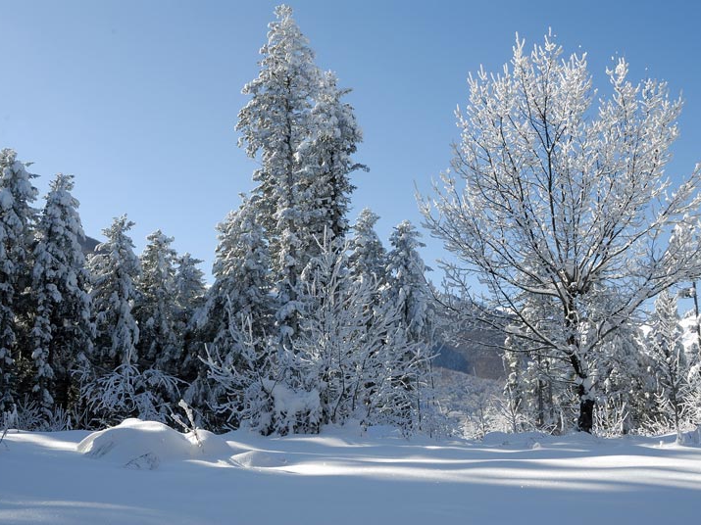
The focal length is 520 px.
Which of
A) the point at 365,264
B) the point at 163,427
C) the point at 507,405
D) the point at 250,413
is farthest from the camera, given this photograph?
the point at 365,264

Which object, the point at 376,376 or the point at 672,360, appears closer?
the point at 376,376

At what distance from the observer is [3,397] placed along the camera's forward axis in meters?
17.9

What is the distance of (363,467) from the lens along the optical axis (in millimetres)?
3755

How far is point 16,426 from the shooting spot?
8.62m

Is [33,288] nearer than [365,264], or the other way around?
[33,288]

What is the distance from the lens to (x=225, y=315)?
2200cm

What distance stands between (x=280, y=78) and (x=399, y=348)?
14889mm

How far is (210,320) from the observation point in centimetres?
2191

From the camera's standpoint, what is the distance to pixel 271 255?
2469 centimetres

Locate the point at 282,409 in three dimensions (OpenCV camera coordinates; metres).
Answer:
(-1.01, 2.20, 7.70)

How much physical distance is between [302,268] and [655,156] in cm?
1299

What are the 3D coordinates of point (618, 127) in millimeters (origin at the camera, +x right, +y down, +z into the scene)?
(4839, -2438, 9362)

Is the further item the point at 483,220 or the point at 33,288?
the point at 33,288

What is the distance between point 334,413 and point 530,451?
144 inches

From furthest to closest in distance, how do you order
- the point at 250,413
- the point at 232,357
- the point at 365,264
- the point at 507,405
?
the point at 365,264 > the point at 232,357 > the point at 507,405 > the point at 250,413

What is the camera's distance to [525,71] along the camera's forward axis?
10055mm

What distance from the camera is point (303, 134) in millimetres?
20659

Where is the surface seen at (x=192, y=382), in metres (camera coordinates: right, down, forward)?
(-6.78, 5.15, 22.08)

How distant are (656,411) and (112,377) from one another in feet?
90.9

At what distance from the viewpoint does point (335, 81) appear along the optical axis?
21434 mm

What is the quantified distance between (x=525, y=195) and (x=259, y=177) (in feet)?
47.4

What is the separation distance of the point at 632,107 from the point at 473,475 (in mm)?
8503
